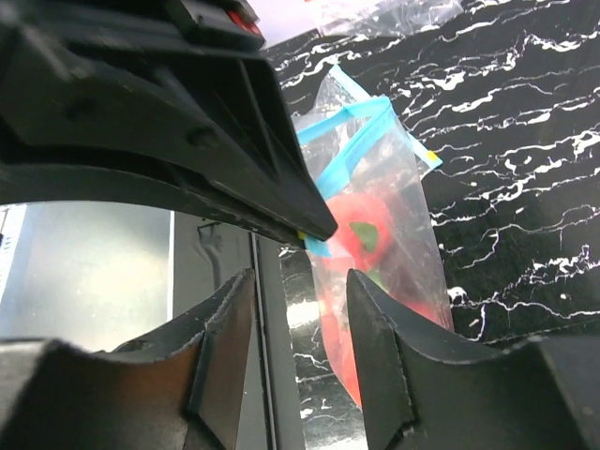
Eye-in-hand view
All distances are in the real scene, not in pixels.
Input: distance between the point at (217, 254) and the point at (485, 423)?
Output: Estimated: 48.9 centimeters.
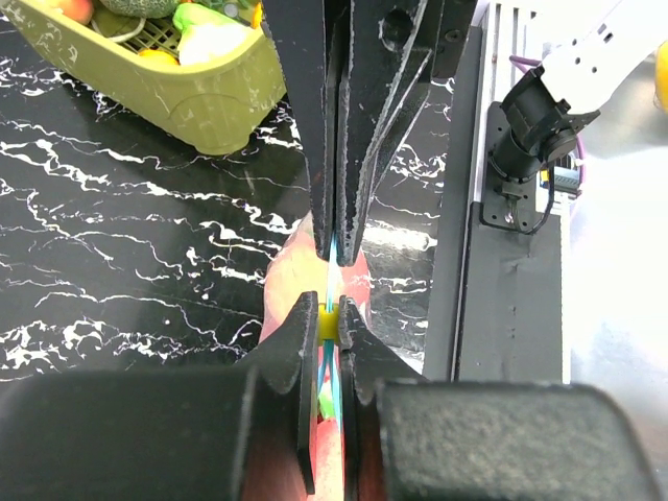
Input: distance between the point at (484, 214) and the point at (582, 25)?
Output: Estimated: 42.0 centimeters.
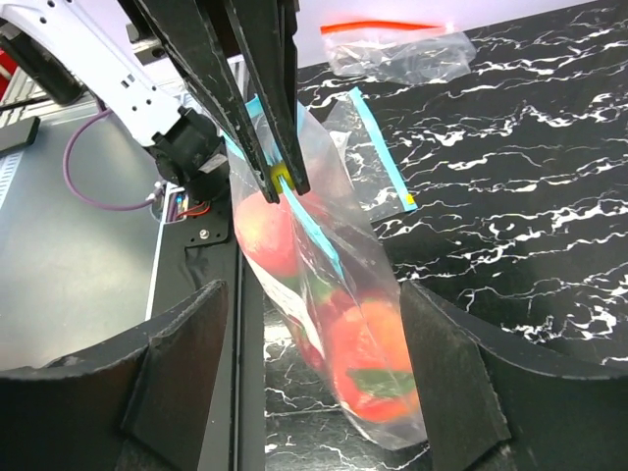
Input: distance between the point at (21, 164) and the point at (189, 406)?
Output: Estimated: 86.5 centimeters.
